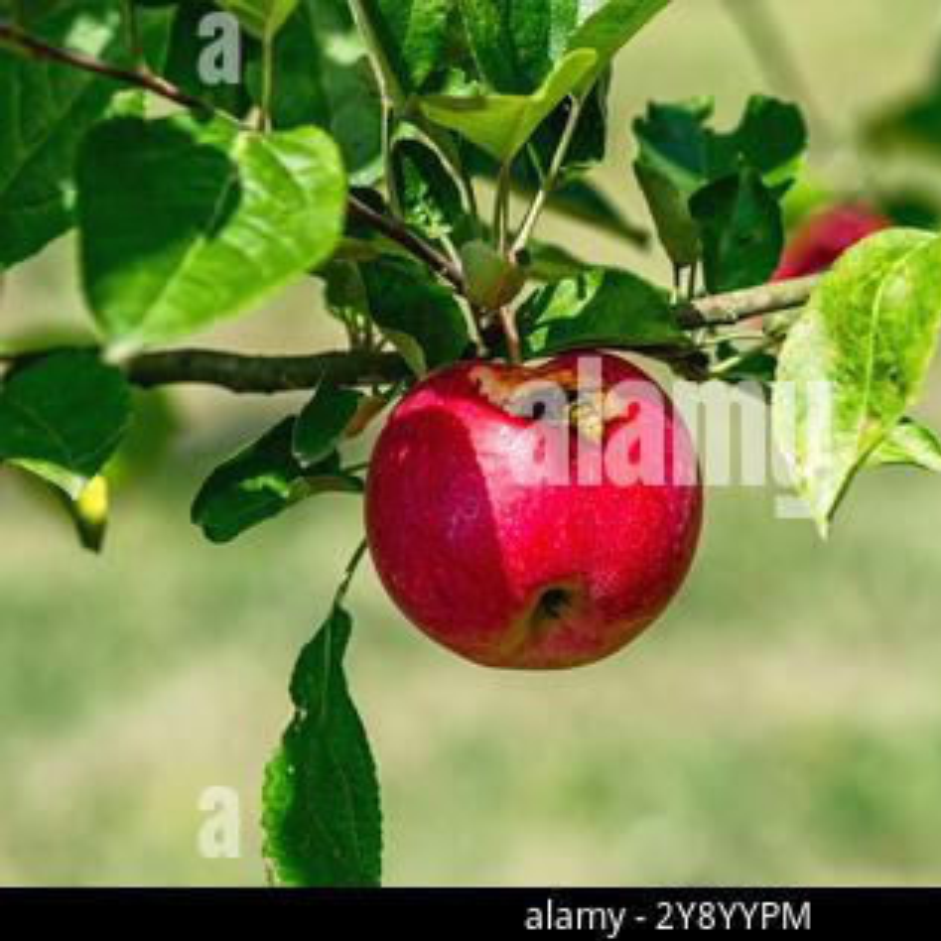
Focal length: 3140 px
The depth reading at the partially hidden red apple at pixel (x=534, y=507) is 0.720 m.
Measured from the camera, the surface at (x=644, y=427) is 0.735 m away.
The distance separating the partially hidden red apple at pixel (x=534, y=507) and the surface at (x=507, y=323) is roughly 0.044 m.
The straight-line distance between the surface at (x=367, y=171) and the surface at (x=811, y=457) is 0.180 m.
